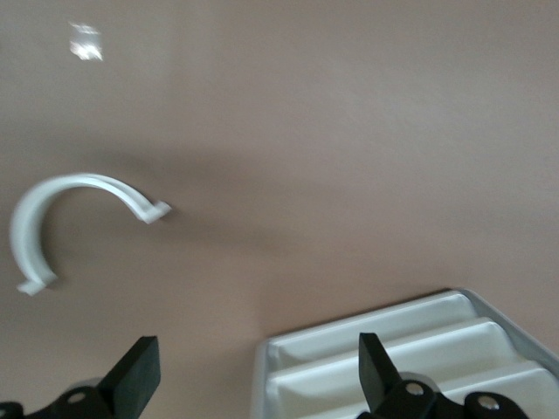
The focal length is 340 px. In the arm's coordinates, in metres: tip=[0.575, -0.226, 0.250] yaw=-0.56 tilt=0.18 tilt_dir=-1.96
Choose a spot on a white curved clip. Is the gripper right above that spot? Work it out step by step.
White curved clip: at (31, 207)
Where the gripper would land: (266, 209)
Gap right in the image: about -0.267 m
Gap up in the image: about 0.014 m
Image right, in the arm's axes = (cos(yaw), sin(yaw)) = (cos(-0.56), sin(-0.56)) = (0.847, -0.531)
Image up, in the arm's axes = (-sin(yaw), cos(yaw)) = (0.531, 0.847)
Move = gap right * image right + gap up * image up = -0.267 * (0.847, -0.531) + 0.014 * (0.531, 0.847) = (-0.219, 0.154) m
Target = tip + move = (0.575, -0.226) + (-0.219, 0.154) = (0.356, -0.072) m
Length of the move = sqrt((-0.219)^2 + 0.154^2) = 0.268 m
Lined up (within 0.02 m)? 0.268 >= 0.02, so no
